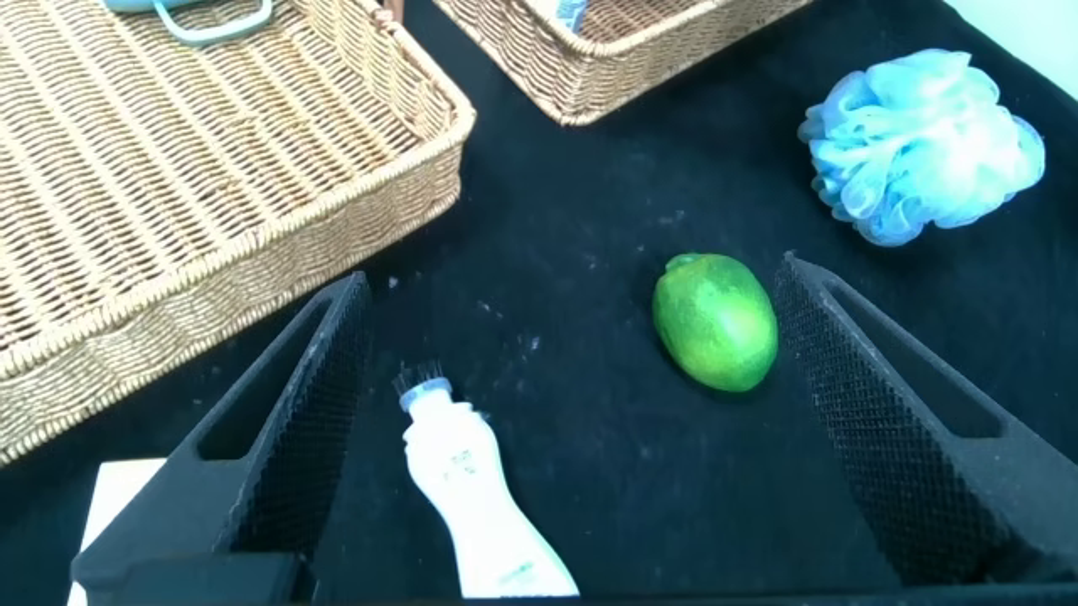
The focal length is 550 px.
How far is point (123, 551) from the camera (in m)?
0.061
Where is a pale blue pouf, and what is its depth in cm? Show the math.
Location: (925, 143)
Edges: (896, 59), (948, 228)
Size in the image = √((948 − 896)² + (228 − 59)²) = 177 px
Real size ≈ 12.1 cm
Depth = focal length × real size / size in the image = 550 × 12.1 / 177 = 37.6 cm
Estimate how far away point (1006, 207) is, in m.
0.464
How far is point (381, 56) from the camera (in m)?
0.336
